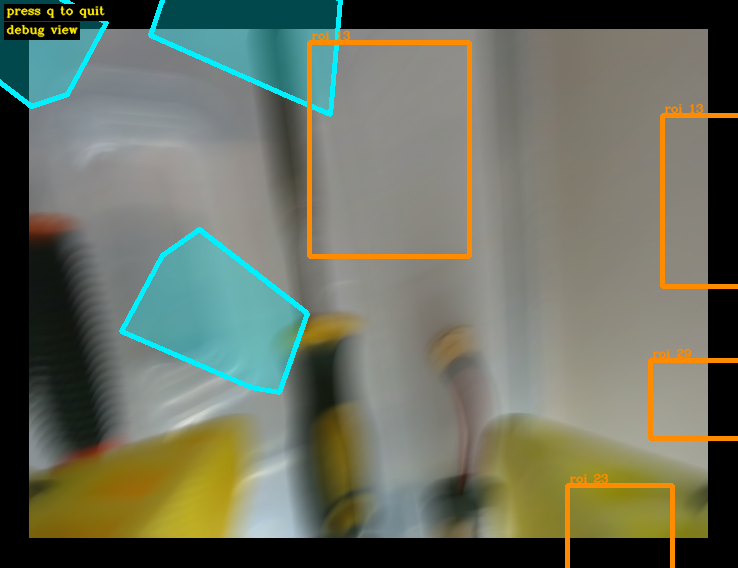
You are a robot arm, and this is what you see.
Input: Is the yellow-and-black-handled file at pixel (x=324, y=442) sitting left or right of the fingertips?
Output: left
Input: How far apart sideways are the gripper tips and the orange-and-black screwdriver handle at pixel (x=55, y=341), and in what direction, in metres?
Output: 0.062 to the left
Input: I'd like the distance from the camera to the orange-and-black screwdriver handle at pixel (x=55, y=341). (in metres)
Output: 0.086
